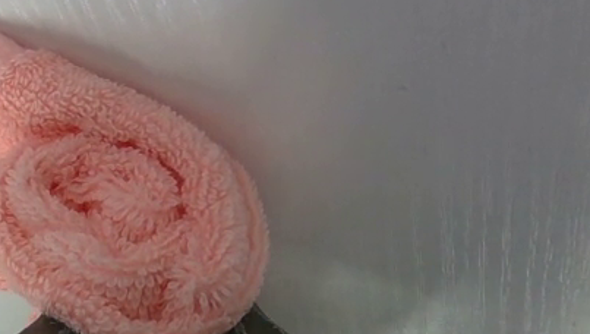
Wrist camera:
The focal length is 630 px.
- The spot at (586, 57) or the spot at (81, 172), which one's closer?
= spot at (586, 57)
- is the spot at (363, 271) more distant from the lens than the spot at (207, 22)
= Yep.
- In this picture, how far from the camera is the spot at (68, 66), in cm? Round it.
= 13
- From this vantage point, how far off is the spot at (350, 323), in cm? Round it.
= 17
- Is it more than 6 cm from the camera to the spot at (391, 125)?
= Yep.
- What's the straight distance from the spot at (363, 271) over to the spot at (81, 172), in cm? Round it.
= 7
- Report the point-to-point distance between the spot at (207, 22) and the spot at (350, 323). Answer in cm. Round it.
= 9
